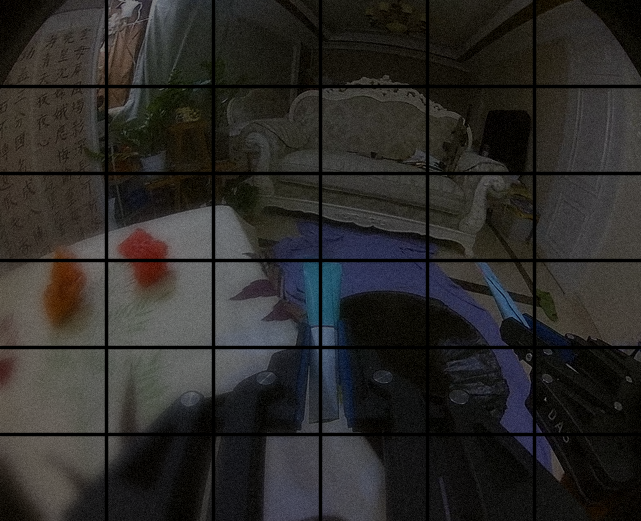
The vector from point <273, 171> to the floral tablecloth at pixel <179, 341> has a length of 1.6 m.
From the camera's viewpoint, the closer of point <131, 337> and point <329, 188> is point <131, 337>.
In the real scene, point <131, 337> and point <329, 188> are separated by 1.5 m, point to point.
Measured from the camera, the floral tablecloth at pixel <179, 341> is 0.2 m away.
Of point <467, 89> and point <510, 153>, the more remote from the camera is point <467, 89>.
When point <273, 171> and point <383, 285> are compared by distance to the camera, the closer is point <383, 285>.
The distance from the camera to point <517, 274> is 1.4 m.
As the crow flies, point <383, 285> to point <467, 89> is 5.0 m.
